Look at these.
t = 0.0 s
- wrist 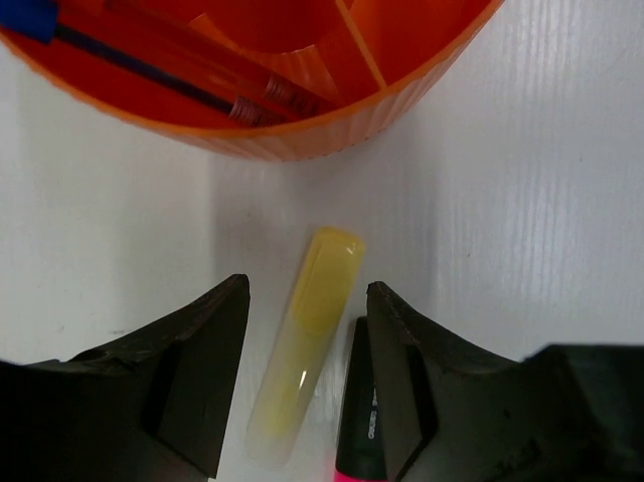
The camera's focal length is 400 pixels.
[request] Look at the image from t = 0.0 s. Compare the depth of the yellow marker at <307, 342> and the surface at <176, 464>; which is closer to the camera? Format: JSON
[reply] {"result": "surface at <176, 464>"}
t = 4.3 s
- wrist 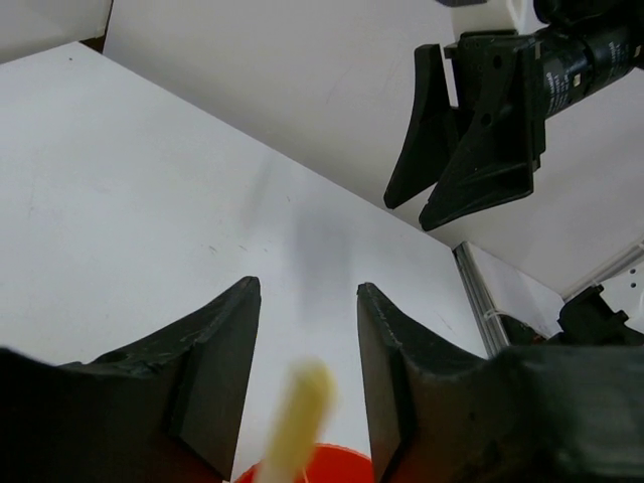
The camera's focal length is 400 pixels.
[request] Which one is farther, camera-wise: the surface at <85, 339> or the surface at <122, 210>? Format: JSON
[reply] {"result": "surface at <122, 210>"}
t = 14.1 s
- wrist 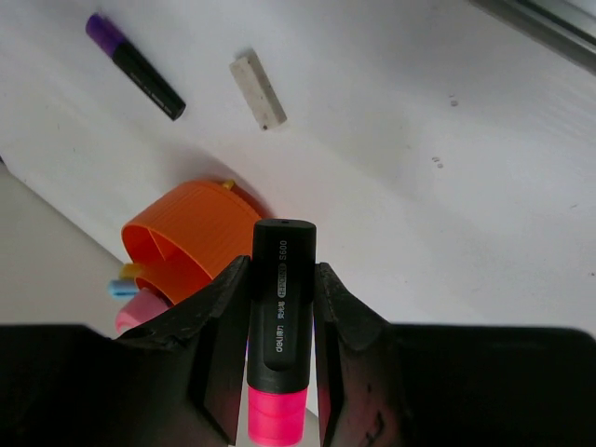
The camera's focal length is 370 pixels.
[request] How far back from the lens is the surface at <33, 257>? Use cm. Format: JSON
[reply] {"result_cm": 72.8}
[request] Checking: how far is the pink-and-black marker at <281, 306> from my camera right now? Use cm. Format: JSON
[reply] {"result_cm": 14.4}
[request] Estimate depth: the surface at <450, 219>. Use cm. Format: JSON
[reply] {"result_cm": 25.8}
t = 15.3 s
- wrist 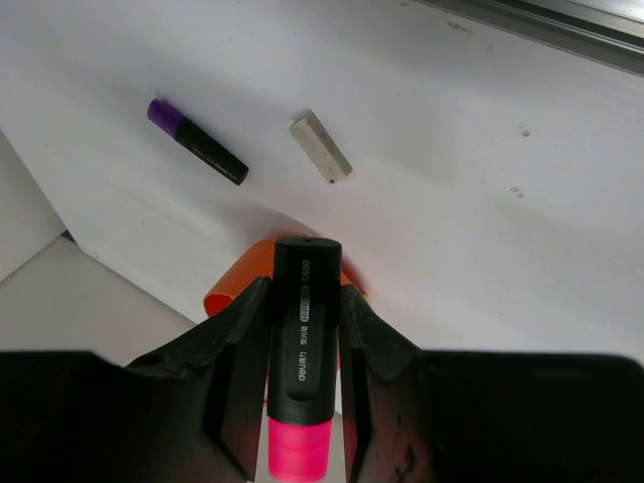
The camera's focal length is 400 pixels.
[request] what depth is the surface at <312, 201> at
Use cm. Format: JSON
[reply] {"result_cm": 35.1}
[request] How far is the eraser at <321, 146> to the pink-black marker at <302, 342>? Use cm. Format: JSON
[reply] {"result_cm": 17.8}
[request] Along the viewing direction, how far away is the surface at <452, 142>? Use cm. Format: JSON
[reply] {"result_cm": 24.3}
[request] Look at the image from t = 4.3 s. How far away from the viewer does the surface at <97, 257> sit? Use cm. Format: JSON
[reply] {"result_cm": 33.0}
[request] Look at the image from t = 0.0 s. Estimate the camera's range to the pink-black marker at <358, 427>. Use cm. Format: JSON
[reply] {"result_cm": 18.0}
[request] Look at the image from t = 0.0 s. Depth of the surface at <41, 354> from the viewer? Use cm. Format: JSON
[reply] {"result_cm": 19.9}
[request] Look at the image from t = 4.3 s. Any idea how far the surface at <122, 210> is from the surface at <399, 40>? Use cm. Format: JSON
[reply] {"result_cm": 46.5}
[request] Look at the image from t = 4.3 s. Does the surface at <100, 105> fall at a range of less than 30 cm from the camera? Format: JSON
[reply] {"result": false}
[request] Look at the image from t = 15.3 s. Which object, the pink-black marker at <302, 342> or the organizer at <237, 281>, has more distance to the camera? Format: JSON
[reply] {"result": "organizer"}
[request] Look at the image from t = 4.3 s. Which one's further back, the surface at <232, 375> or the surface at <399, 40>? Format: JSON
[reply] {"result": "surface at <399, 40>"}
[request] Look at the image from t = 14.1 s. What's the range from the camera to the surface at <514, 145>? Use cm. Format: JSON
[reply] {"result_cm": 20.3}
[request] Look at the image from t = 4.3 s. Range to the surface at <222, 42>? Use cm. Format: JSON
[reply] {"result_cm": 61.2}
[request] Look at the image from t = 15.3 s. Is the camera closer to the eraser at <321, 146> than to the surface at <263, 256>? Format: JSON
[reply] {"result": true}
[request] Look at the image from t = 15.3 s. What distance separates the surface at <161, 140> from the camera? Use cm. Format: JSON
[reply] {"result_cm": 40.7}
